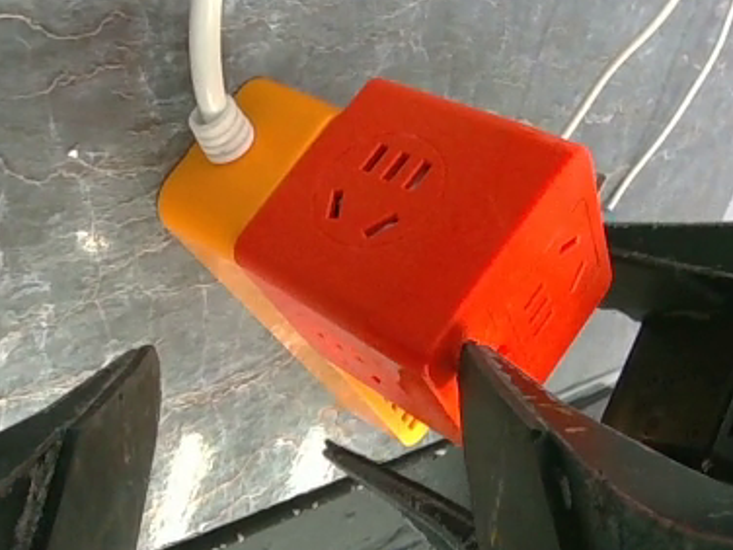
Prompt: Depth reading at point (353, 182)?
Options: 6.8 in | 3.4 in | 1.7 in
Response: 6.8 in

Prompt: In terms of distance from the camera, does point (108, 84) exceed point (151, 506)?
Options: No | Yes
Response: No

Prompt: From this vantage point, how far off is point (568, 336)?
Options: 14.8 in | 7.5 in
Response: 7.5 in

Prompt: Not the pixel distance, the real one: how far is point (108, 84) from point (507, 225)?
Options: 1.1 in | 3.7 in | 2.5 in | 1.7 in
Response: 3.7 in

Prompt: How far away does point (507, 225) sit from the point where this was shot?
Options: 6.0 in | 4.0 in
Response: 6.0 in

Prompt: I need the actual distance from point (293, 8) to point (539, 104), not the on-screen one.
Options: 6.5 in | 10.1 in
Response: 6.5 in

